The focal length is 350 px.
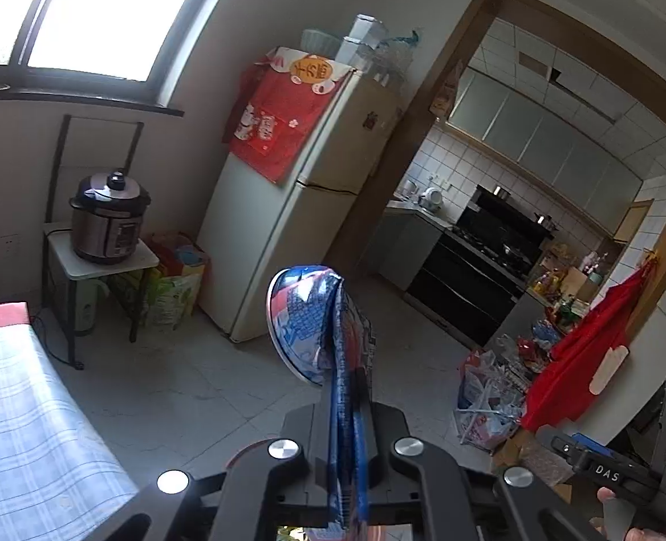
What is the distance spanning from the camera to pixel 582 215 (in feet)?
8.708

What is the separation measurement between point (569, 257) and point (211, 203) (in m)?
3.145

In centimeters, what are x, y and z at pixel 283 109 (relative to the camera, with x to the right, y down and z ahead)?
(-20.8, -67.8, 136.2)

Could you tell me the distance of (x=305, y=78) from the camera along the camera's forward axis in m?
1.296

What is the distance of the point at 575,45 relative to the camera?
130.5cm

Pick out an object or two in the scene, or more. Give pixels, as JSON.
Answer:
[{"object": "blue-red wrapper", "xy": [312, 322]}]

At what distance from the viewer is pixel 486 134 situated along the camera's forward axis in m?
2.941

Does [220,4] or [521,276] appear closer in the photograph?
[220,4]

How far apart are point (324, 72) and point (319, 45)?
7.27 inches

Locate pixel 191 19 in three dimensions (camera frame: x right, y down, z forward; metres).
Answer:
(-0.622, -1.113, 1.159)

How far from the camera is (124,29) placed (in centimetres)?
98.6

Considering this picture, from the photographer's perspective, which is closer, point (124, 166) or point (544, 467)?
point (124, 166)

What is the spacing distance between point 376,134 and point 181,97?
888 mm

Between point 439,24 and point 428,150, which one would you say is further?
point 428,150

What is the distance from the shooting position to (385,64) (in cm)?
134.1

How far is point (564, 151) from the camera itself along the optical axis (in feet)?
8.496

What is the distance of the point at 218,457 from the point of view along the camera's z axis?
1.103m

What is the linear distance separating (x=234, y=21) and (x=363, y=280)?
2.452 metres
